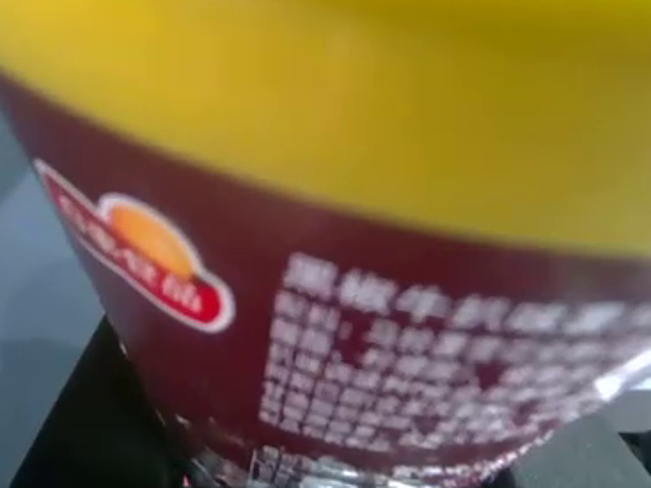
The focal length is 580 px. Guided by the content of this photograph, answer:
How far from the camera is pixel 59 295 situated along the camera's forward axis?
0.287 m

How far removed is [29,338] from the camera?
270mm

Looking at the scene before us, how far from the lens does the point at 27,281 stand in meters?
0.287

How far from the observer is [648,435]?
381mm
